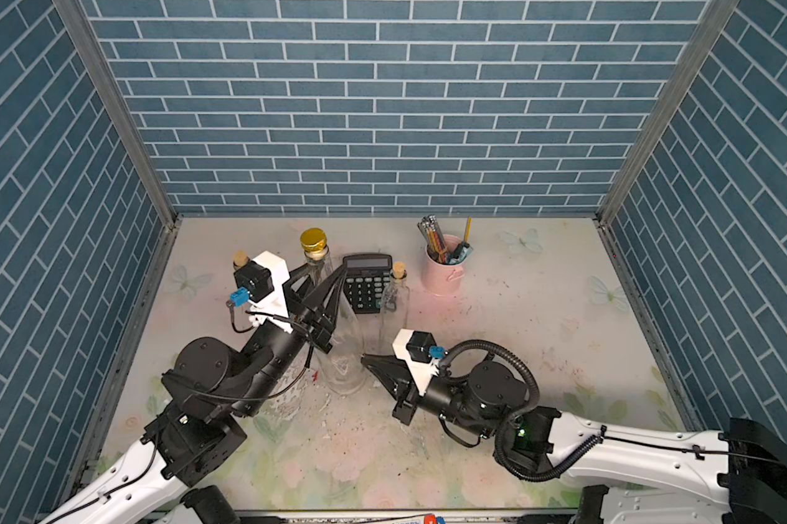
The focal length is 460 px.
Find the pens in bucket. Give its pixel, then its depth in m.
(428, 226), 0.970 m
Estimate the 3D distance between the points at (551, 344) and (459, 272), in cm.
25.3
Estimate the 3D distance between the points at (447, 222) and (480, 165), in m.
0.244
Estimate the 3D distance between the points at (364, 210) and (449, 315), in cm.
39.8
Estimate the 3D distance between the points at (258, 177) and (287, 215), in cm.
14.5
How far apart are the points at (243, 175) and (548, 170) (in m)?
0.774
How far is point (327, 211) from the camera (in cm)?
127.6
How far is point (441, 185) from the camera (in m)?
1.201
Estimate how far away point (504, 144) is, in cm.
109.6
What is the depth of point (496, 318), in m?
1.036
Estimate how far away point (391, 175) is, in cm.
117.3
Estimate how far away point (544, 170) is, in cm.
115.8
